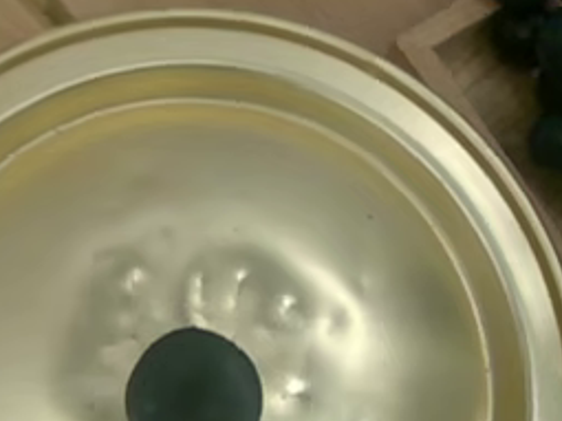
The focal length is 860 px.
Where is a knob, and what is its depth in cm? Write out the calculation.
Pixel: (192, 395)
Endpoints: (131, 377), (259, 419)
Size in pixels = sqrt((259 - 131)^2 + (419 - 377)^2) = 135 px
Real size: about 2.5 cm
Depth = focal length * real size / size in pixels = 860 * 2.5 / 135 = 15.9 cm
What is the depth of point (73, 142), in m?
0.19
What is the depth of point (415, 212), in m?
0.20
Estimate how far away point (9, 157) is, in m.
0.19
